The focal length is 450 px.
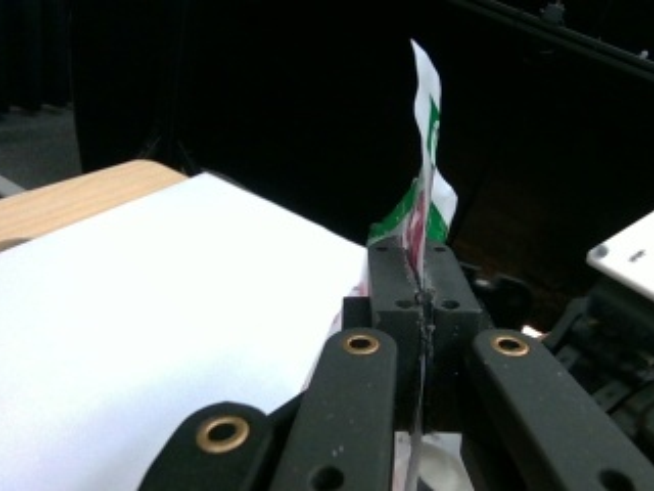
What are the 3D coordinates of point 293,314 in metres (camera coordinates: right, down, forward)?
(-0.031, 0.066, 0.432)

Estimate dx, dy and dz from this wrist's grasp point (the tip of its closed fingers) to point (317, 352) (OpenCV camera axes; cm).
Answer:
(-2.7, 8.8, 28.4)

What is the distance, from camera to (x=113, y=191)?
0.56 m

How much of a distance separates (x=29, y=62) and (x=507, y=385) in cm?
256.2

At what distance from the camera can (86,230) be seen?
0.46 meters

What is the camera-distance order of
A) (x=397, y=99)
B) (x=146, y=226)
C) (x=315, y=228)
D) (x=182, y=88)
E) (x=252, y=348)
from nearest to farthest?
(x=252, y=348) → (x=146, y=226) → (x=315, y=228) → (x=397, y=99) → (x=182, y=88)

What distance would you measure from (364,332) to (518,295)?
219 mm

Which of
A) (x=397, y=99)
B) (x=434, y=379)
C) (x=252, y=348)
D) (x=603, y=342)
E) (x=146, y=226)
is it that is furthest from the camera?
(x=397, y=99)

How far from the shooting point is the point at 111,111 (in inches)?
57.84

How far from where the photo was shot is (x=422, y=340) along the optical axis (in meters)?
0.08

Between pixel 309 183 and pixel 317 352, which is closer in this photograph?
pixel 317 352

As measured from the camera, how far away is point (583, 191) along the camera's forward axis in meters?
1.15

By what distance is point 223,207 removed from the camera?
557 mm

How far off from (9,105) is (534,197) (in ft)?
7.46

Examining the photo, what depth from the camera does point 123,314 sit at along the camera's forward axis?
14.89 inches

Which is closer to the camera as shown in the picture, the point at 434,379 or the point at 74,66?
the point at 434,379

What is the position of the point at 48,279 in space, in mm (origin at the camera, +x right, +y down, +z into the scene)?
(-231, 28, 391)

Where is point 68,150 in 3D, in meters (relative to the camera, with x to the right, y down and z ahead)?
(-1.099, -0.407, 1.996)

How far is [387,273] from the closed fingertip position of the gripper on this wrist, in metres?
0.01

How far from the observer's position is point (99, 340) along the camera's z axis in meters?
0.35

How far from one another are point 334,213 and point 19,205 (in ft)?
3.82

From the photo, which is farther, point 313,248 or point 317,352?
point 313,248

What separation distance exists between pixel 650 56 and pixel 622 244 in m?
1.02

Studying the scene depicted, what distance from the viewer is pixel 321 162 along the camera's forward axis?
149.9cm

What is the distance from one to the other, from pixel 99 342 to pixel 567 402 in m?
0.36

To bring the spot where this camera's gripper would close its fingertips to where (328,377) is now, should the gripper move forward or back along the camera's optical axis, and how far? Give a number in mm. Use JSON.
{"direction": "back", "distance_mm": 48}

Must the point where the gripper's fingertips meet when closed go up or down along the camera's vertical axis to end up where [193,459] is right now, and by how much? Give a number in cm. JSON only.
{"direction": "down", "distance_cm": 1.7}
